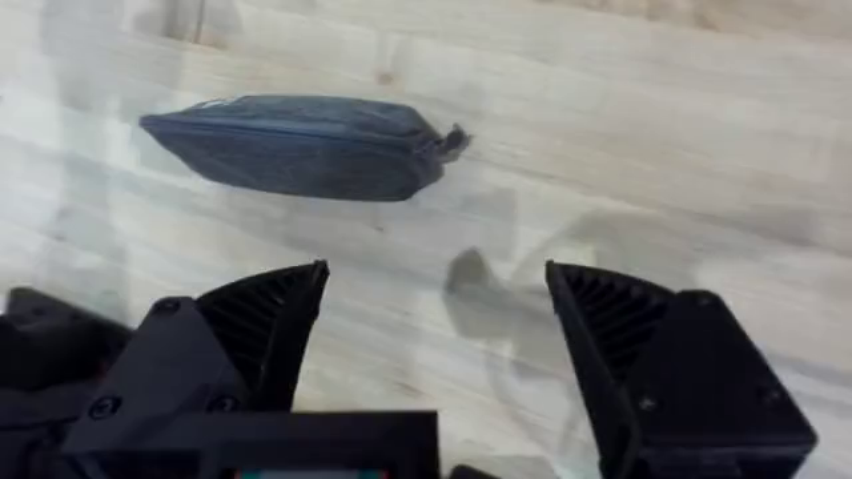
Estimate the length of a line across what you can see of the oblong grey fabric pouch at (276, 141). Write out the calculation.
True size: about 23.9 cm
Edge pixels: (147, 130), (455, 158)
Apparent size = sqrt((455 - 147)^2 + (158 - 130)^2) = 309 px
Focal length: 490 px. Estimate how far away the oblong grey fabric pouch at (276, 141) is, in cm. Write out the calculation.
Distance from the camera = focal length * true size / apparent size = 490 * 23.9 / 309 = 37.9 cm
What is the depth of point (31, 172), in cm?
52.2
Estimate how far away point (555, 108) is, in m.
0.388
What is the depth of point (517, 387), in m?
0.400
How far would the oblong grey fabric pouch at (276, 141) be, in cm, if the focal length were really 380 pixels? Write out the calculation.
Distance from the camera = focal length * true size / apparent size = 380 * 23.9 / 309 = 29.4 cm
